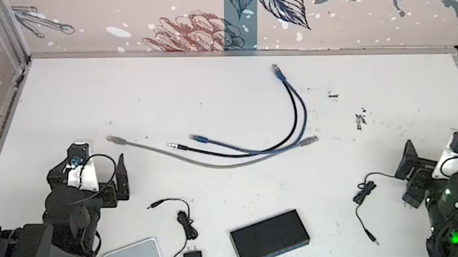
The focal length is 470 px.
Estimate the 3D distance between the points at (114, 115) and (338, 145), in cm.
52.9
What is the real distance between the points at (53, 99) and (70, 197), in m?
0.487
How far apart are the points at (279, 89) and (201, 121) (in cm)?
21.7
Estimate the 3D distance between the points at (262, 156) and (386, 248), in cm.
30.9
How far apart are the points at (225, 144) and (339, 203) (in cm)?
27.4
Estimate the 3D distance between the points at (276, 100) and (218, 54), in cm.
24.0
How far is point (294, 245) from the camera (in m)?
0.886
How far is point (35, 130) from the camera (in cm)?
109.0
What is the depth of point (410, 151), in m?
0.852
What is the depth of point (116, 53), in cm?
129.1
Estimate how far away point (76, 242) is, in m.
0.710
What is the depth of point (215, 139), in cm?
106.6
